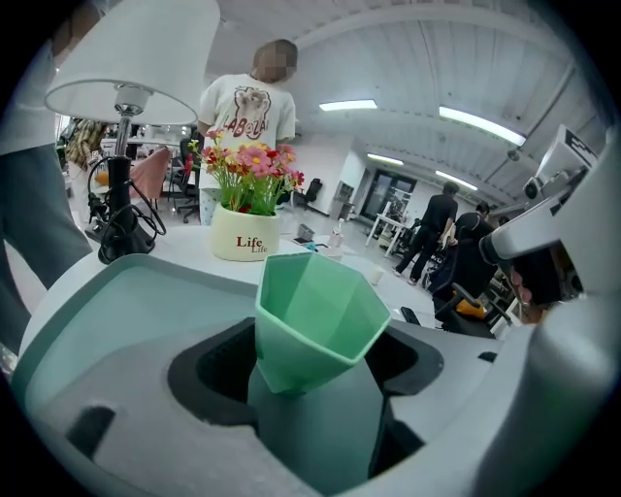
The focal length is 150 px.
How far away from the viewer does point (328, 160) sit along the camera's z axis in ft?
13.837

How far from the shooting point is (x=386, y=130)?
2731 mm

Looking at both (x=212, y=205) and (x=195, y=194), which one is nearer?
(x=212, y=205)

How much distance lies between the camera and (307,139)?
4.356 meters

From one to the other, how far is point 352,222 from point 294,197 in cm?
221.4

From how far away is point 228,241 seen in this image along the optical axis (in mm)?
197

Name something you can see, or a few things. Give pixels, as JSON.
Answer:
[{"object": "cup", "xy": [316, 320]}]

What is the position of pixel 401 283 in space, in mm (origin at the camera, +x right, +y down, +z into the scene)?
(635, 253, 922)

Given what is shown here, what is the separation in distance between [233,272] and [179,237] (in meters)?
0.139

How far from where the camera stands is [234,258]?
20.8 centimetres

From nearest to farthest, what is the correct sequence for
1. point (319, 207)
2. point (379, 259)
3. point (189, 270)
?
1. point (189, 270)
2. point (379, 259)
3. point (319, 207)

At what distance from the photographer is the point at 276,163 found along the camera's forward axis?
177mm

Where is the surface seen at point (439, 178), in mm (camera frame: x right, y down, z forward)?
(4010, -2192, 3460)

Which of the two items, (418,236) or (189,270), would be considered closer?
(189,270)

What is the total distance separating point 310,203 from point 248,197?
15.957 ft

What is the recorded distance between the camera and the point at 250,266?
8.38 inches

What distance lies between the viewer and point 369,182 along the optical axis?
503.7 centimetres

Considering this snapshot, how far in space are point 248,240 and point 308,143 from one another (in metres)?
5.494
